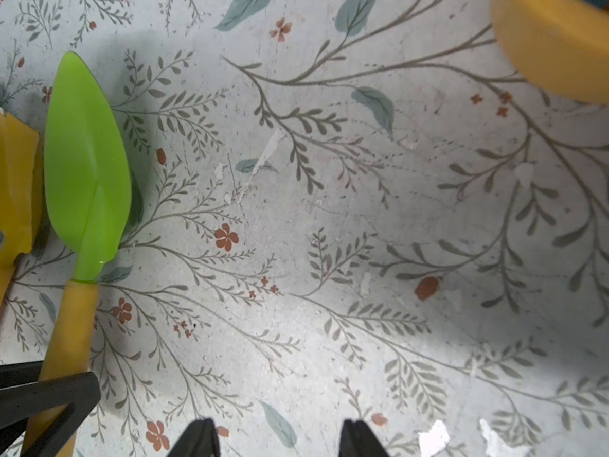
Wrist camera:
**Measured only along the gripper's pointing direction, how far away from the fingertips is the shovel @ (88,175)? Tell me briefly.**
About 119 millimetres along the axis.

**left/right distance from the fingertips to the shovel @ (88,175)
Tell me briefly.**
About 105 millimetres to the left, I think.

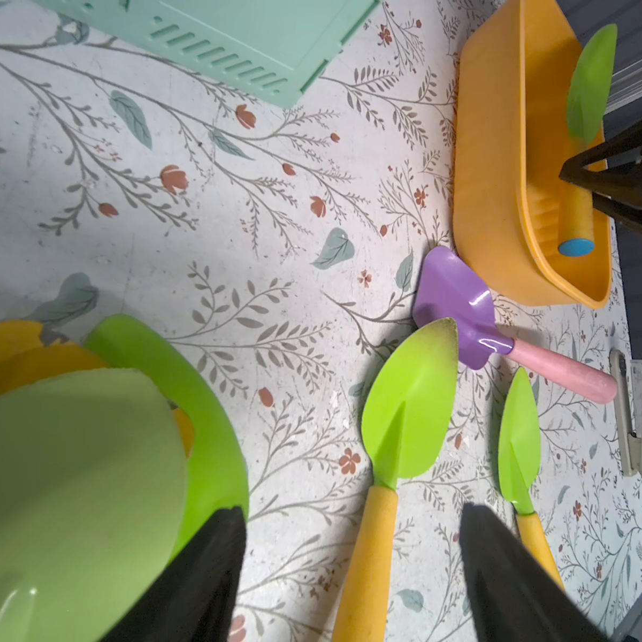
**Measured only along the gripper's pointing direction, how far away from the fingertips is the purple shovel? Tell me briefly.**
About 187 millimetres along the axis.

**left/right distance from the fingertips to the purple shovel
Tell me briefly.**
About 80 millimetres to the right, I think.

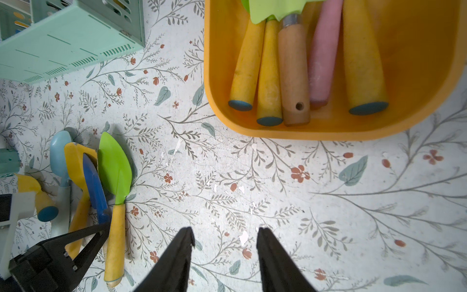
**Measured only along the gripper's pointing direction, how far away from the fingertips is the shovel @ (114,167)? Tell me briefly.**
About 158 millimetres along the axis.

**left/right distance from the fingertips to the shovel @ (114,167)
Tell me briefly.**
About 185 millimetres to the left, I think.

